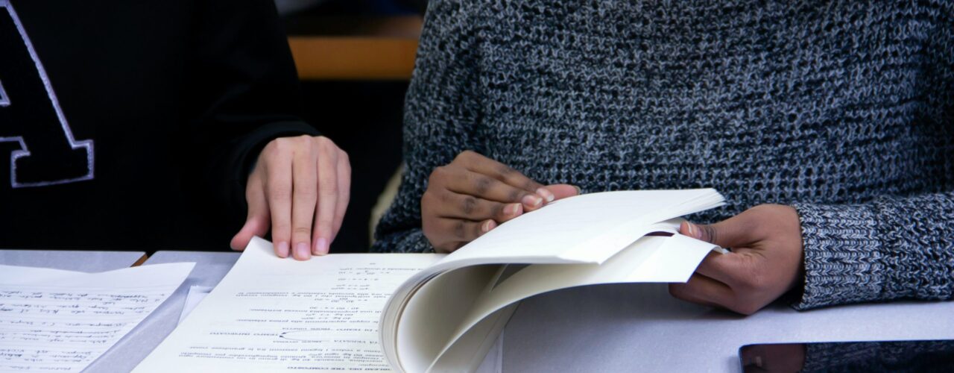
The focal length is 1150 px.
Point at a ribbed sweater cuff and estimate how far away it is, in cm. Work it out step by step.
Position in the image: (840, 255)
Edge pixels: (835, 205), (844, 303)
Apparent span = sqrt((844 - 835)**2 + (303 - 205)**2) = 98 px
True span ~ 7.5 cm
Distance = focal length * true span / apparent span = 1150 * 7.5 / 98 = 88.0 cm
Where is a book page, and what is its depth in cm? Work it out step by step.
Position in the image: (583, 227)
Edge pixels: (442, 263), (721, 195)
Apparent span = sqrt((721 - 442)**2 + (263 - 195)**2) = 287 px
True span ~ 20.0 cm
Distance = focal length * true span / apparent span = 1150 * 20.0 / 287 = 80.1 cm
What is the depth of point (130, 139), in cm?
130.8
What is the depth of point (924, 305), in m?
0.892
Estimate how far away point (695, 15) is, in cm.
107.7
